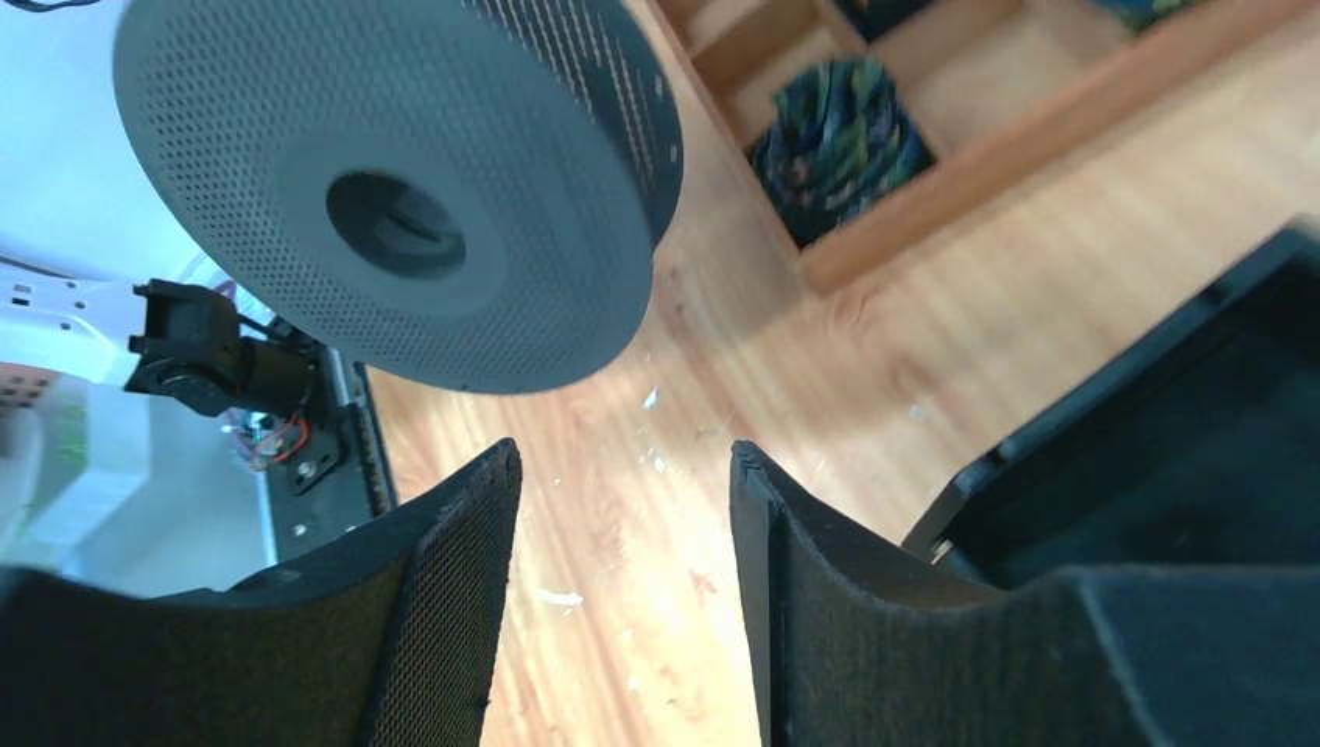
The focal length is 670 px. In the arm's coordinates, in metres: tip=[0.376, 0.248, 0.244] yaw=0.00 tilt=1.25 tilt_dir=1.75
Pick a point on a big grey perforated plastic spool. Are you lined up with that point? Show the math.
Big grey perforated plastic spool: pixel (410, 154)
Spot straight below the gripper: (860, 540)
Gap right in the picture ≈ -0.084 m
Gap up in the picture ≈ 0.109 m
Picture right, in the arm's axes = (cos(yaw), sin(yaw)) = (cos(0.00), sin(0.00)) = (1.000, 0.000)
Picture up, in the arm's axes = (-sin(yaw), cos(yaw)) = (0.000, 1.000)
Move = gap right × picture right + gap up × picture up = -0.084 × (1.000, 0.000) + 0.109 × (0.000, 1.000) = (-0.084, 0.109) m
New position = tip + move = (0.376, 0.248) + (-0.084, 0.109) = (0.292, 0.357) m
Distance to move = √((-0.084)² + 0.109²) = 0.138 m
Lined up (within 0.02 m)? 0.138 ≥ 0.02, so no
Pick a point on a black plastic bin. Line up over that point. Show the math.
Black plastic bin: pixel (1157, 473)
Spot straight below the gripper: (860, 540)
Gap right in the picture ≈ 0.128 m
Gap up in the picture ≈ 0.022 m
Picture right, in the arm's axes = (cos(yaw), sin(yaw)) = (cos(0.00), sin(0.00)) = (1.000, 0.000)
Picture up, in the arm's axes = (-sin(yaw), cos(yaw)) = (0.000, 1.000)
Move = gap right × picture right + gap up × picture up = 0.128 × (1.000, 0.000) + 0.022 × (0.000, 1.000) = (0.128, 0.022) m
New position = tip + move = (0.376, 0.248) + (0.128, 0.022) = (0.504, 0.270) m
Distance to move = √(0.128² + 0.022²) = 0.130 m
Lined up before moving (within 0.02 m)? 0.130 ≥ 0.02, so no
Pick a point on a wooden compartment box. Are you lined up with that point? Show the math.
Wooden compartment box: pixel (1020, 73)
Spot straight below the gripper: (860, 540)
Gap right in the picture ≈ 0.111 m
Gap up in the picture ≈ 0.238 m
Picture right, in the arm's axes = (cos(yaw), sin(yaw)) = (cos(0.00), sin(0.00)) = (1.000, 0.000)
Picture up, in the arm's axes = (-sin(yaw), cos(yaw)) = (0.000, 1.000)
Move = gap right × picture right + gap up × picture up = 0.111 × (1.000, 0.000) + 0.238 × (0.000, 1.000) = (0.111, 0.238) m
New position = tip + move = (0.376, 0.248) + (0.111, 0.238) = (0.487, 0.486) m
Distance to move = √(0.111² + 0.238²) = 0.263 m
Lined up (within 0.02 m)? 0.263 ≥ 0.02, so no
